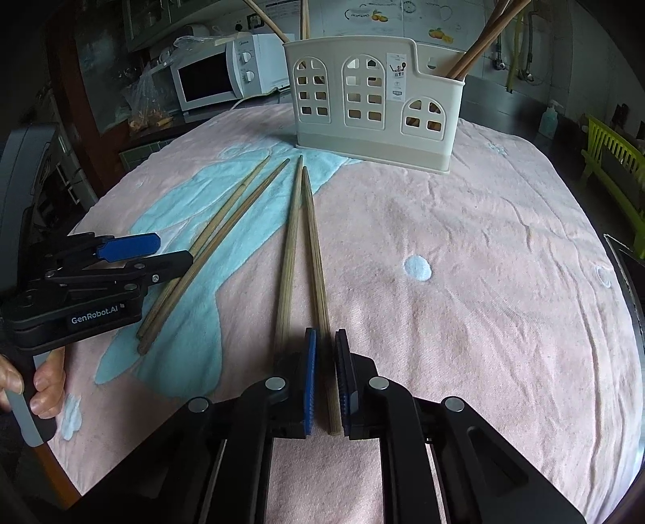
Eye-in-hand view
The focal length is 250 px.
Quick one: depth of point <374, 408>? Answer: 2.7 in.
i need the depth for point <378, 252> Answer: 6.6 in.
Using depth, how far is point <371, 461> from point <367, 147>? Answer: 10.8 in.
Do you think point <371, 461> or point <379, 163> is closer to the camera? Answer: Point <371, 461>.
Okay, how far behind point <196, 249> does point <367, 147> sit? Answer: 2.4 in.
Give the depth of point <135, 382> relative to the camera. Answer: 4.6 in.
